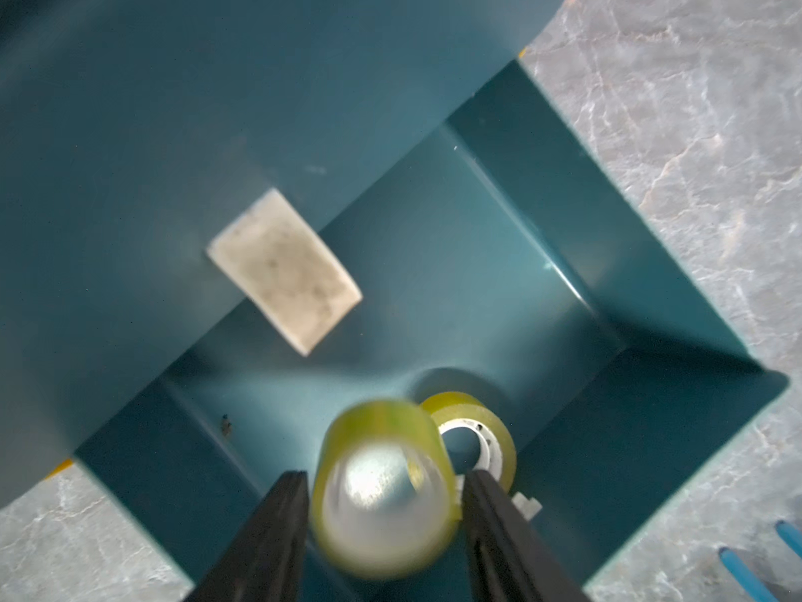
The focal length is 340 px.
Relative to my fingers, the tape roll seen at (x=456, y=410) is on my right.
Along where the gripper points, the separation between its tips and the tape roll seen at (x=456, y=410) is 5.1 cm.
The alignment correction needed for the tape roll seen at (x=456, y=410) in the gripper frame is 3.4 cm to the right and 2.2 cm down.
